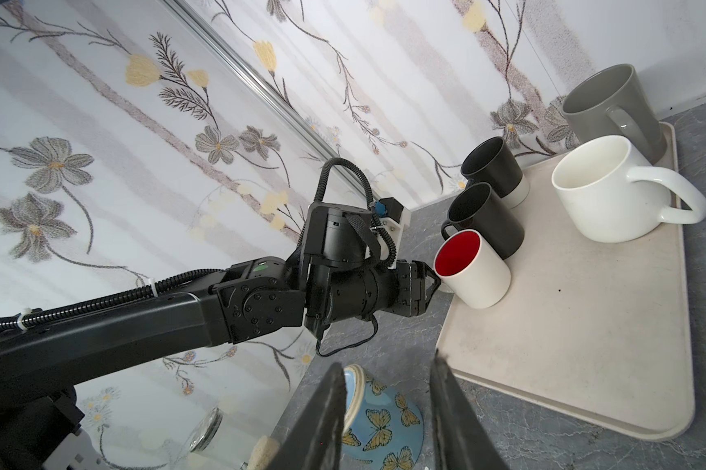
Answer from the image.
Q1. To line the handle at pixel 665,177 up vertically with the blue butterfly mug at pixel 384,424 in the picture, must the handle slide to the left?
Options: no | yes
A1. yes

Q2. If I poke the right side of the white mug at pixel 610,189, as seen in the image, does it move closer to the blue butterfly mug at pixel 384,424?
Options: yes | no
A2. yes

Q3. If a hand at the photo's centre retreats from the white mug at pixel 610,189, does it go left or right?
Options: right | left
A3. left

Q4. A caption banner slides in from one edge of the photo. From which edge, bottom or top, must it come to cover the blue butterfly mug at pixel 384,424 before the handle?
Options: top | bottom
A4. bottom

